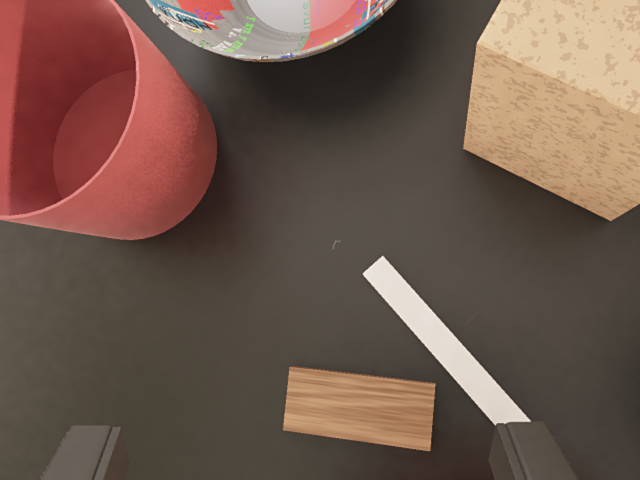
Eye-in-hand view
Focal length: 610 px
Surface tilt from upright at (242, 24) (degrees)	42°
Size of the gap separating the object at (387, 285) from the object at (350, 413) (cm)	0.7 cm
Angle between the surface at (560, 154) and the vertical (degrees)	0°
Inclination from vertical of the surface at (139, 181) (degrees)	3°
